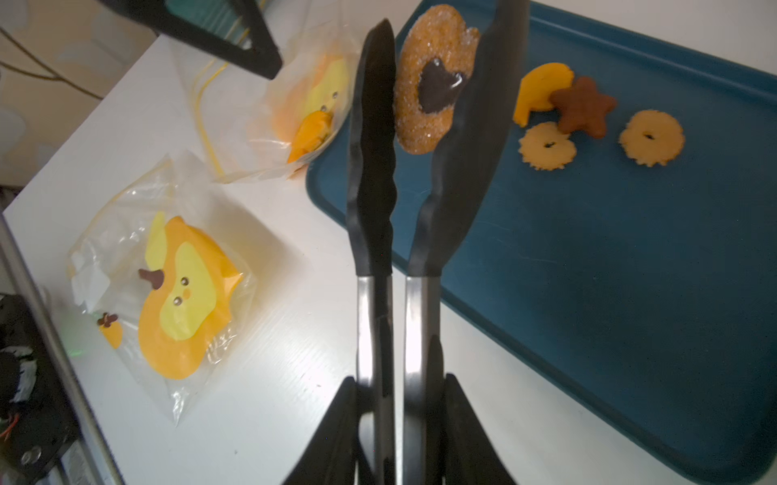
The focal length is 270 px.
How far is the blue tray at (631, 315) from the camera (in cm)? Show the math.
Real size: about 27.9 cm
Edges: (594, 411), (705, 55)
Apparent size = sqrt((705 - 594)^2 + (411 - 55)^2) = 373 px
Depth = focal length * real size / apparent size = 270 * 27.9 / 373 = 20.2 cm
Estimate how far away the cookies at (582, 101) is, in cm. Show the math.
Real size: about 5.0 cm
Edges: (571, 133), (591, 78)
Apparent size = sqrt((591 - 571)^2 + (133 - 78)^2) = 59 px
Depth = focal length * real size / apparent size = 270 * 5.0 / 59 = 22.9 cm
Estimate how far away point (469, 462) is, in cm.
6.2
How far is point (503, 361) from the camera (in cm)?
20.9
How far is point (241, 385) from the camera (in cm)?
25.0
